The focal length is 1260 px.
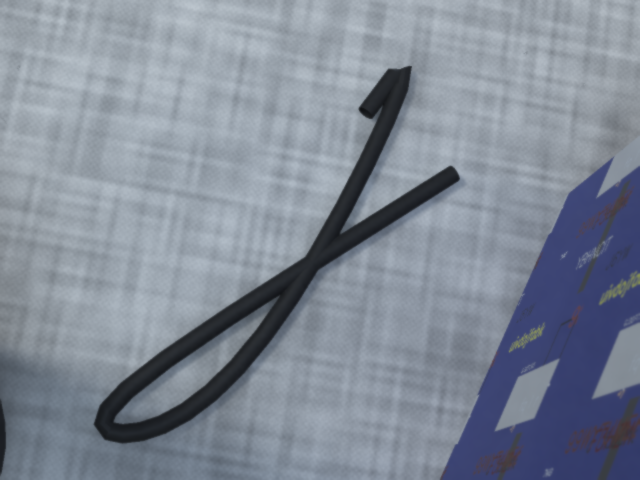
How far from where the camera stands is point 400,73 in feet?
1.48

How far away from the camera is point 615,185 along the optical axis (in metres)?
0.39

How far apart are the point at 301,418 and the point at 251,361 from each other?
2.6 centimetres

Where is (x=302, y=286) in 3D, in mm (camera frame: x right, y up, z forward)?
(-6, -16, 426)

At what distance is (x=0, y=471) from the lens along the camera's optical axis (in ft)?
1.31

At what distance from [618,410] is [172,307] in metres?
0.19

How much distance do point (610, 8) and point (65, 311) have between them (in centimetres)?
23.1

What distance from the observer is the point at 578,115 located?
1.521 feet

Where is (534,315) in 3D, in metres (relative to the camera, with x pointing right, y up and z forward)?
(0.069, -0.024, 0.407)

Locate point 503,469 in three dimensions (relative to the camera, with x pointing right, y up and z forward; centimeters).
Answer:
(5.1, -6.3, 34.9)

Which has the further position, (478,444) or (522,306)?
(522,306)

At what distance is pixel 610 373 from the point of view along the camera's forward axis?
297mm

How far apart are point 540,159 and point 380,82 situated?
6.5 cm

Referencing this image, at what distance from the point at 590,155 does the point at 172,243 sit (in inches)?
6.12

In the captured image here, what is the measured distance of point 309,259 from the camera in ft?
1.41

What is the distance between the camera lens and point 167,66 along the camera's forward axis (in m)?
0.44

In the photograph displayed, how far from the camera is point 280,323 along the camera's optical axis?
1.388 ft

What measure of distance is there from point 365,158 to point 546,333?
3.89 inches

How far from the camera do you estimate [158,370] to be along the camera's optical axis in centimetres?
41.3

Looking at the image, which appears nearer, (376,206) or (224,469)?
(224,469)
